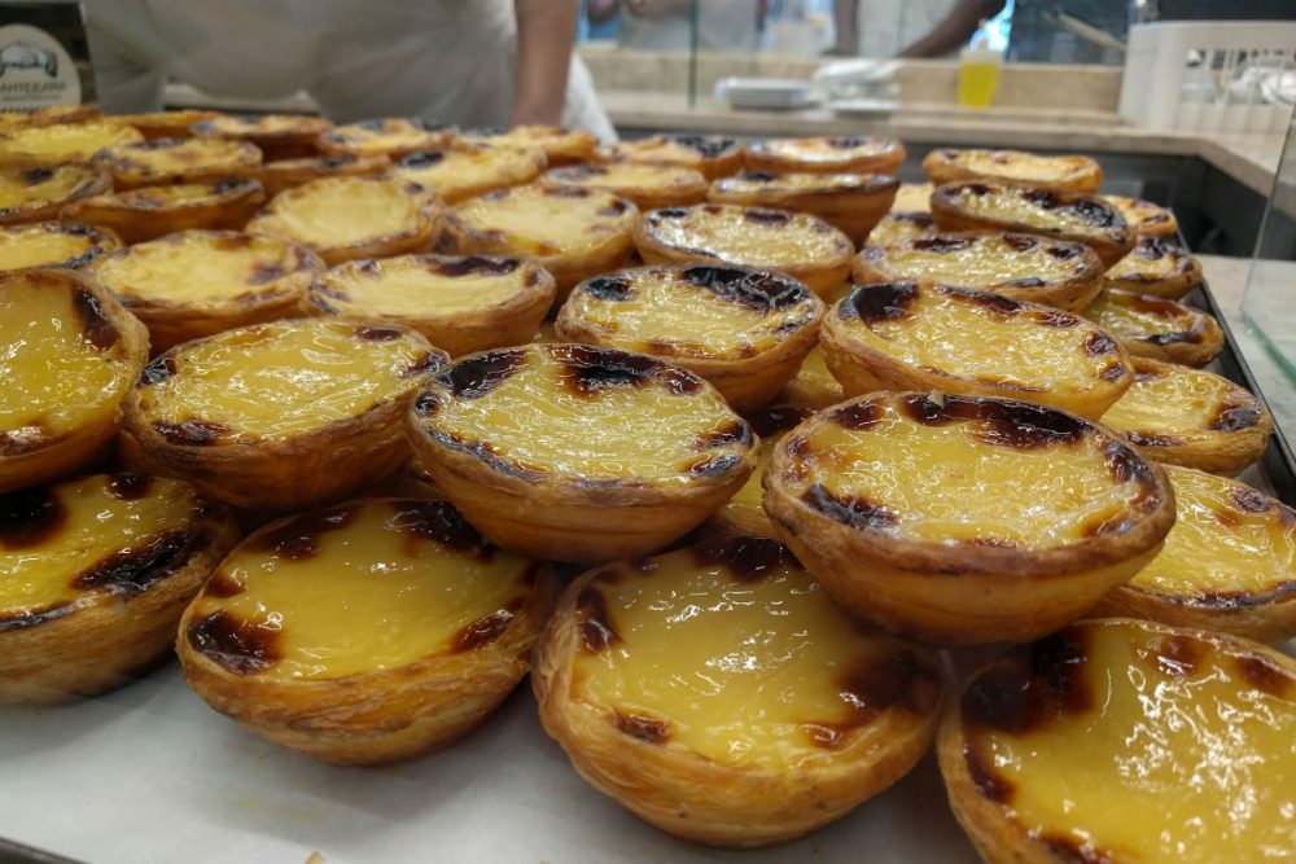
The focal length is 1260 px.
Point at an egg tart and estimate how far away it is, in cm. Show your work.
Location: (963, 513)
Endpoints: (765, 498), (1169, 529)
Apparent span = sqrt((1169 - 765)^2 + (529 - 498)^2) = 405 px
True span ≈ 7.4 cm
Depth = focal length * true span / apparent span = 1260 * 7.4 / 405 = 23.0 cm
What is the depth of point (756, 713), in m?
0.23
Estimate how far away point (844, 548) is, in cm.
22.2
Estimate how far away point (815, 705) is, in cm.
22.7
